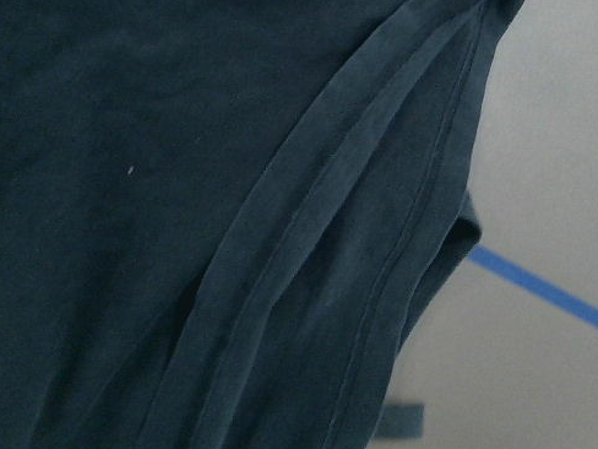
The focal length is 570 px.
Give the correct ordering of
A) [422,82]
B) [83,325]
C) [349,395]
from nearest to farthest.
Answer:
[83,325]
[349,395]
[422,82]

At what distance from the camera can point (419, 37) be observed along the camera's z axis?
27.5 centimetres

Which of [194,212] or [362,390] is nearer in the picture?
[194,212]

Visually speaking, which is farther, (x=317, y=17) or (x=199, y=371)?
(x=317, y=17)

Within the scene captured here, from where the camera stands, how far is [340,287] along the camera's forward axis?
0.841 feet

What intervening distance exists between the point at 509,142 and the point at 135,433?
0.229 metres

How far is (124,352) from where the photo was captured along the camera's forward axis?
0.227 meters

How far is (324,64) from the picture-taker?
0.263 m

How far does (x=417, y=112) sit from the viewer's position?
0.275 m

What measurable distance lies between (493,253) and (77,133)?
0.686 ft

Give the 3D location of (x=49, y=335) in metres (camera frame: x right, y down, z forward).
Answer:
(-0.098, 0.043, 0.224)

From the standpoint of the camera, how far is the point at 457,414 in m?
0.286

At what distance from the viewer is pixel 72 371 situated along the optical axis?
0.739 ft

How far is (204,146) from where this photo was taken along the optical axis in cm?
24.3

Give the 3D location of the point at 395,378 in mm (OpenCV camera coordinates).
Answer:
(46, 74, 276)

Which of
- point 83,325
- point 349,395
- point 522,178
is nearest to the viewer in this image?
point 83,325

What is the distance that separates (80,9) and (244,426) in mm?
187

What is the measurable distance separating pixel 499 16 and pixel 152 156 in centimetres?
19.4

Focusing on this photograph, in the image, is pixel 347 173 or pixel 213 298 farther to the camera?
pixel 347 173

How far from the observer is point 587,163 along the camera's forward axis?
0.317 meters

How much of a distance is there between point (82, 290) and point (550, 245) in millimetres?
237

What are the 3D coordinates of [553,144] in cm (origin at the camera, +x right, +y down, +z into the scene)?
(14.0, -4.4, 31.1)

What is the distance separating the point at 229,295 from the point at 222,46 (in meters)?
0.109
